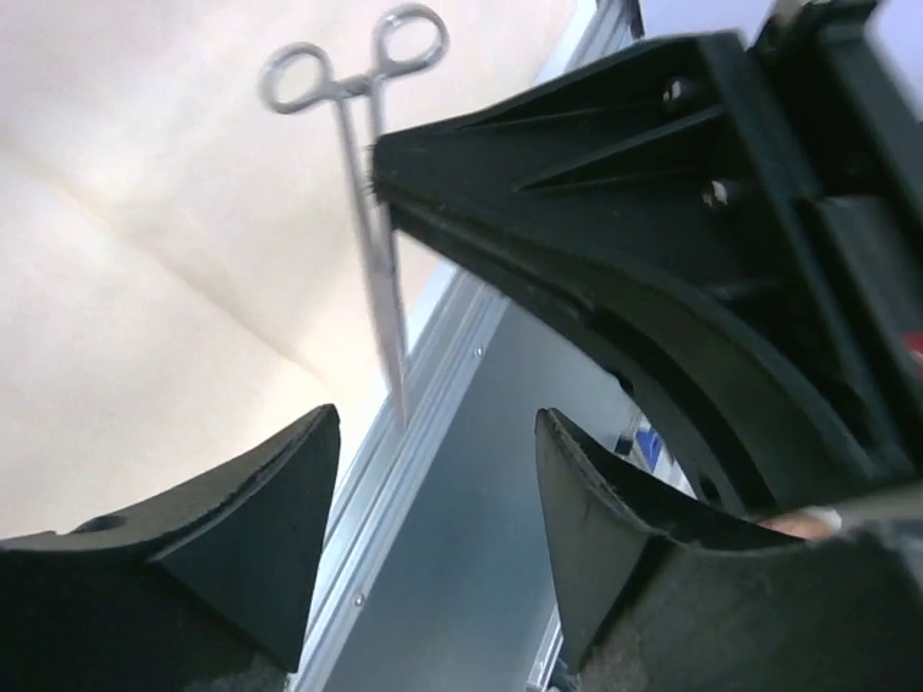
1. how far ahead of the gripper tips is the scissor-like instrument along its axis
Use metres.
approx. 0.250m
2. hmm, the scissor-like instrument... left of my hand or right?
left
